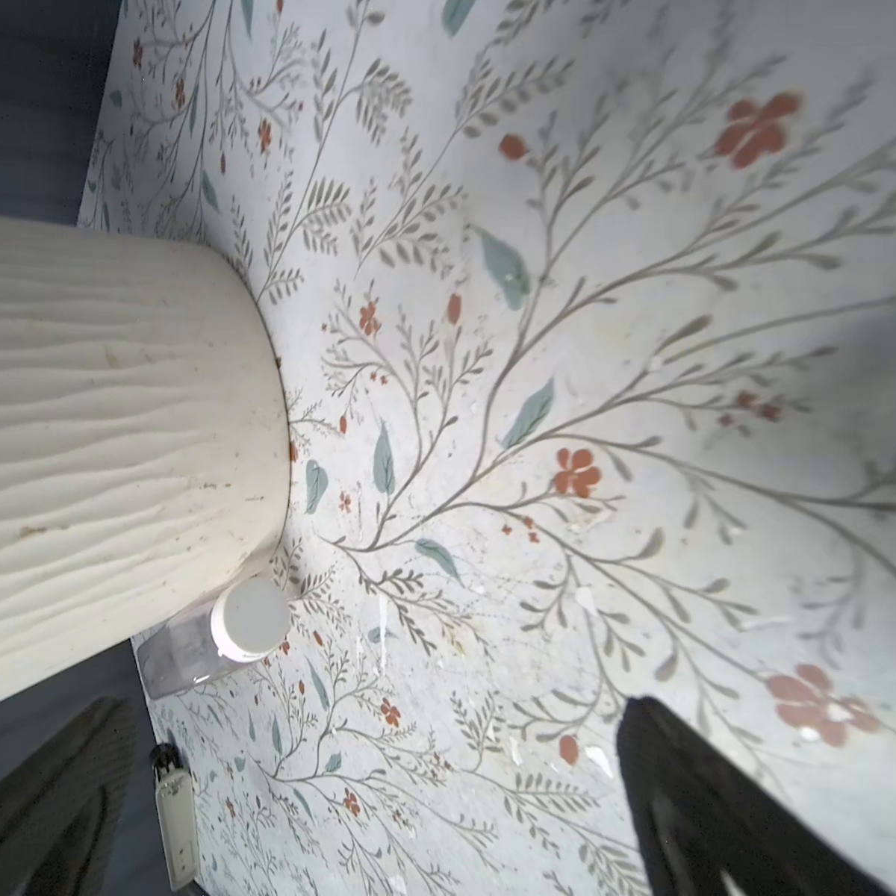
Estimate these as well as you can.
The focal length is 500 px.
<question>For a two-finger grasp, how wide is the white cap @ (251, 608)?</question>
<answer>4.1 cm.</answer>
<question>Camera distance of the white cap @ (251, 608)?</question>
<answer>27.3 cm.</answer>
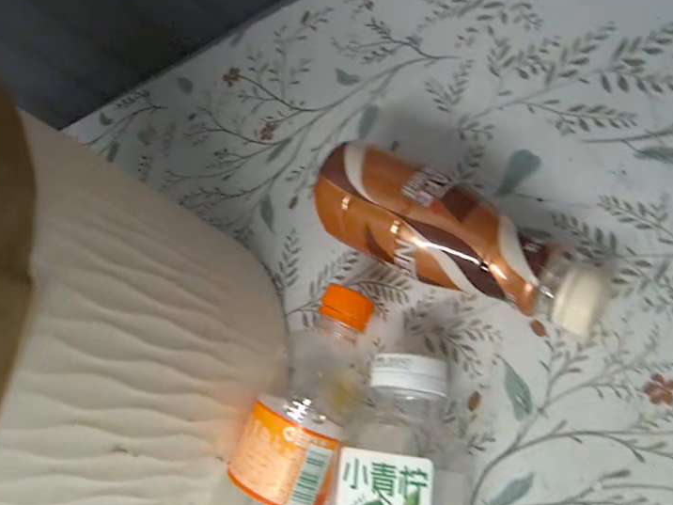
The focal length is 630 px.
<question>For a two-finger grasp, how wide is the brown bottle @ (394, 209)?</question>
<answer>4.8 cm.</answer>
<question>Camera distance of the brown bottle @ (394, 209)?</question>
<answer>33.8 cm.</answer>
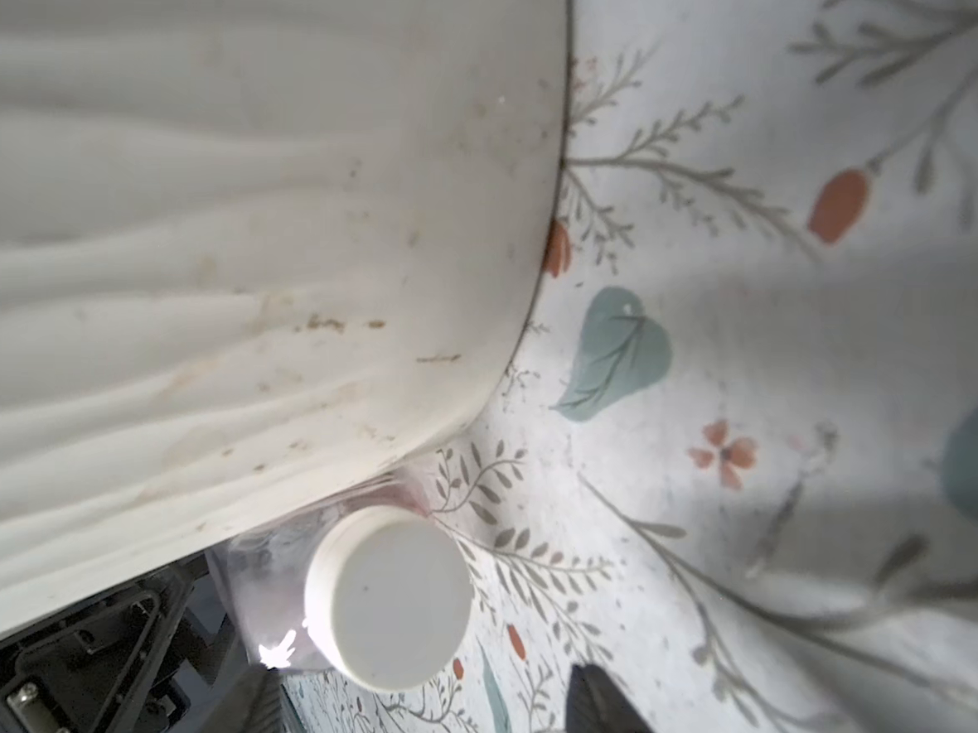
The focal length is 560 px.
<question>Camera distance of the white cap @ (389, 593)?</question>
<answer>13.2 cm.</answer>
